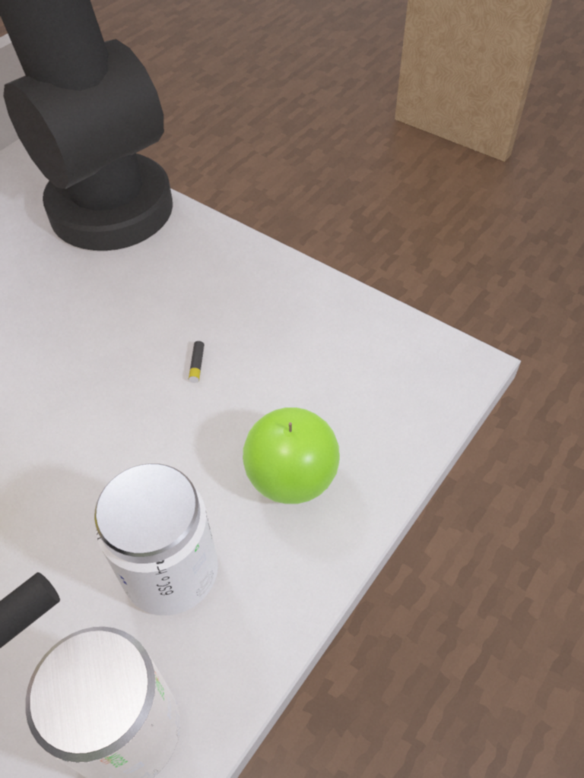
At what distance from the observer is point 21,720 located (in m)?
0.50

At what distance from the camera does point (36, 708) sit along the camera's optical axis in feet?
1.32

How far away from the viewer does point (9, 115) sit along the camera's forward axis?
725 millimetres

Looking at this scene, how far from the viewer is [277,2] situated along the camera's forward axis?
2.36 meters

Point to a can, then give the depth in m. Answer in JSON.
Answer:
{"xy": [103, 706], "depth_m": 0.403}

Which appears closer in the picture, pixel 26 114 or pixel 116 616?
pixel 116 616

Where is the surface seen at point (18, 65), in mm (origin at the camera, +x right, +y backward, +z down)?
(-329, -863, -389)

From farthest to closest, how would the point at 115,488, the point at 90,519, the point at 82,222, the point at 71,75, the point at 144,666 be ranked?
the point at 82,222 → the point at 71,75 → the point at 90,519 → the point at 115,488 → the point at 144,666

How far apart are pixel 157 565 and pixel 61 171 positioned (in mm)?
423

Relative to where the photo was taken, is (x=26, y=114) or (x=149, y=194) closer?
(x=26, y=114)

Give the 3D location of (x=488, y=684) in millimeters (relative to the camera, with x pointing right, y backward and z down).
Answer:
(296, -1081, 445)

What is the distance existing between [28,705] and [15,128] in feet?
1.87

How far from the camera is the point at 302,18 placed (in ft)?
7.54

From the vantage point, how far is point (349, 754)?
1.03 meters

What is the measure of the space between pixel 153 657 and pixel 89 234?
44.7cm

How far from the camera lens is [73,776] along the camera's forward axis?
48.1 centimetres

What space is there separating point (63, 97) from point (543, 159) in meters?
1.49

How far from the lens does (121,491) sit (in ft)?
1.59
